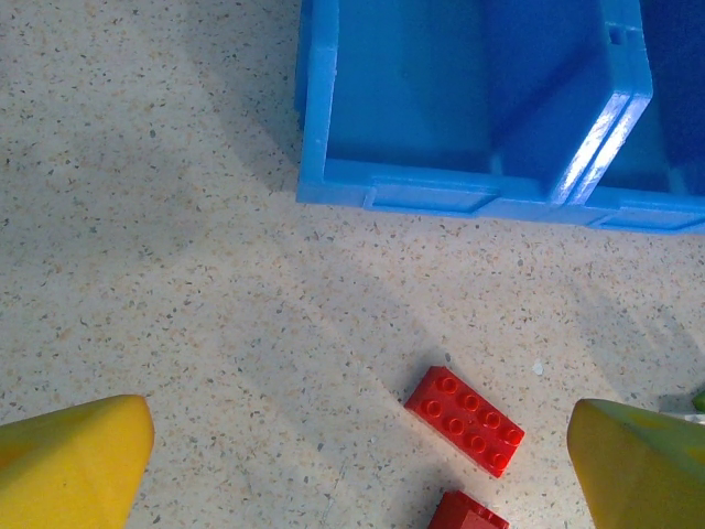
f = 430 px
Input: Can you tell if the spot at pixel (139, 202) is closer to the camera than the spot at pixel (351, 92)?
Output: yes
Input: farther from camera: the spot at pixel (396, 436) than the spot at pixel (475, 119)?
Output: no
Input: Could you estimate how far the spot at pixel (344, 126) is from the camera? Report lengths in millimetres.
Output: 291
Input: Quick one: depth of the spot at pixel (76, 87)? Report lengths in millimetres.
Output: 265
